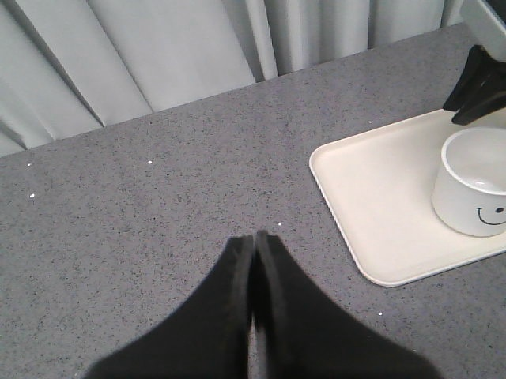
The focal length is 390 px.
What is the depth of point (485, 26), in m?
0.30
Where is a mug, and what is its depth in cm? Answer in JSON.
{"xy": [470, 189], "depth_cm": 37.9}
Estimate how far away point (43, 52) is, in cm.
58.2
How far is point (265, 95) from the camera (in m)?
0.66
